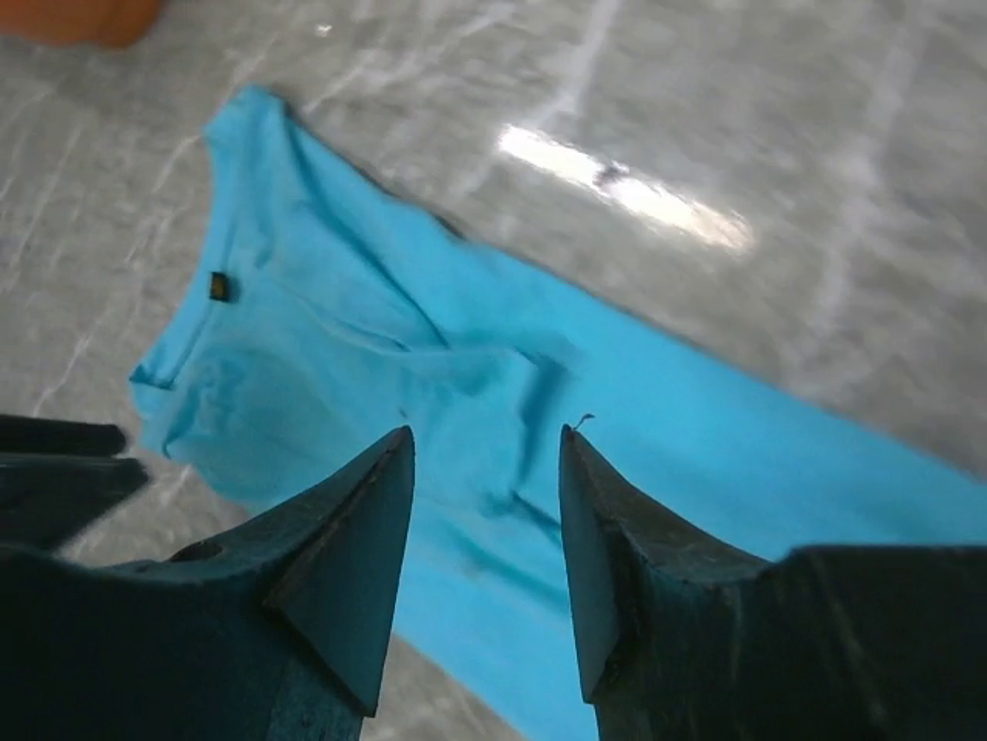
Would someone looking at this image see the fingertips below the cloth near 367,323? Yes.
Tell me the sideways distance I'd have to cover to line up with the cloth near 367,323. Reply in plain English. Approximately 2.4 inches to the left.
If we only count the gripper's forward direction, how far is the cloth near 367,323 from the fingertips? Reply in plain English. Still 4.8 inches.
